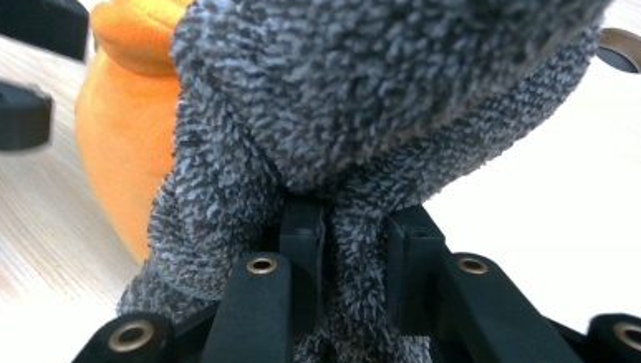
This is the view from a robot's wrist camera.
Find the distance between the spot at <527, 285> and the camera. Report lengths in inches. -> Around 7.4 inches.
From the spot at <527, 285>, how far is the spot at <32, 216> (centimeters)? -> 26.7 centimeters or so.
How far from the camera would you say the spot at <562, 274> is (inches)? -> About 7.5 inches from the camera.
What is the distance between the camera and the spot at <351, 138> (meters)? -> Roughly 0.073 meters.
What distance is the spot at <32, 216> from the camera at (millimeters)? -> 191 millimeters.
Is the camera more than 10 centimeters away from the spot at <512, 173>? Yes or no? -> Yes.
